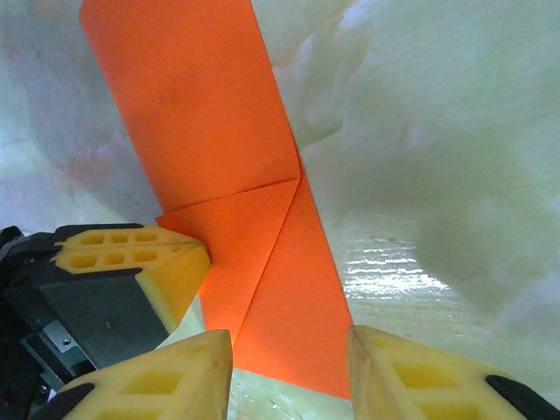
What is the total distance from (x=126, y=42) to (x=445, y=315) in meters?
0.174

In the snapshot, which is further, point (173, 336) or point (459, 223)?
point (173, 336)

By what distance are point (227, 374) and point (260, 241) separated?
6.4cm

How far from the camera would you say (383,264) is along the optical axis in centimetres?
11.2

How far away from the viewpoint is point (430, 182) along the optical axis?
94mm

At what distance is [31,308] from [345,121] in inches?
5.32

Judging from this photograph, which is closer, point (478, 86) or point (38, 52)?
point (478, 86)

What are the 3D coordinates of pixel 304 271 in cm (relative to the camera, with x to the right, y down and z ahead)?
(0.9, 2.4, 13.6)

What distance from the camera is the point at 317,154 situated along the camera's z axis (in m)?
0.114

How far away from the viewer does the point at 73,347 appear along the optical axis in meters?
0.143

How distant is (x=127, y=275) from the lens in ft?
0.441

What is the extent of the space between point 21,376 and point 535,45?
19.0cm

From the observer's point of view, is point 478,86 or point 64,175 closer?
point 478,86

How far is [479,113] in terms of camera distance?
8.1 centimetres

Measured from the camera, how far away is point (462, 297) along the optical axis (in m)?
0.099

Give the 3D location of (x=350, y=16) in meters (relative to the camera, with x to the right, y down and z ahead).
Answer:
(0.019, -0.053, 0.092)

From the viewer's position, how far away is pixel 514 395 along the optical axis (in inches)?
2.27
